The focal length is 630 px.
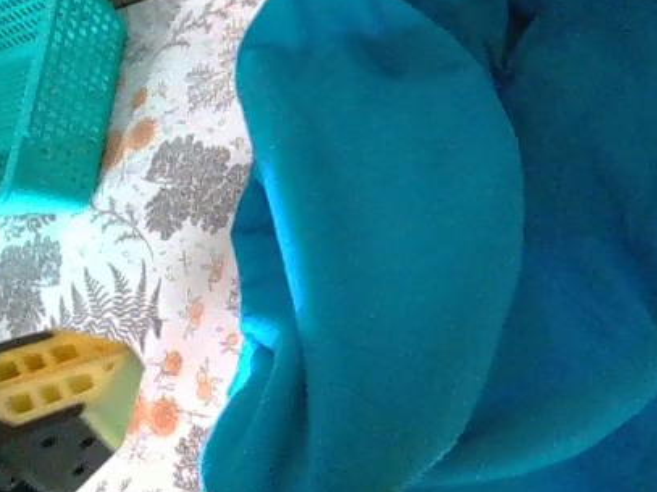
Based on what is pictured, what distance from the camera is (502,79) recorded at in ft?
1.170

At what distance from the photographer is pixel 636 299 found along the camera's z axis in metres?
0.286

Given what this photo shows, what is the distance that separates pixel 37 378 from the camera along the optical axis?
23.8cm

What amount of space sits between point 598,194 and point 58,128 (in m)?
0.409

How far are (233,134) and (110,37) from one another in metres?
0.181

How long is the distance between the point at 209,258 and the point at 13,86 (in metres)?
0.376

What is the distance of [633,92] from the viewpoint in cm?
31.6

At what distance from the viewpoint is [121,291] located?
513 millimetres

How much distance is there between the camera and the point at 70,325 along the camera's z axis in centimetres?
53.7

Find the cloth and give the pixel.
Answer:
[478,200]

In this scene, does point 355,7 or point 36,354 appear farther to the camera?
point 355,7

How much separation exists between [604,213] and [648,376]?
7.8 cm

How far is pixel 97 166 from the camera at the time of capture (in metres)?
0.566

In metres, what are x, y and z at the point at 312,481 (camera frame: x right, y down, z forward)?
(-0.002, 0.032, 0.084)

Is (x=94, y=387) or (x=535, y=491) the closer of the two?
(x=94, y=387)

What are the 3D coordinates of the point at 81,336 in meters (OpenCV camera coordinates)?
(-0.106, 0.039, 0.262)

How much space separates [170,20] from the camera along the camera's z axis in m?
0.572

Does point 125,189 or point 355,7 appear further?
point 125,189
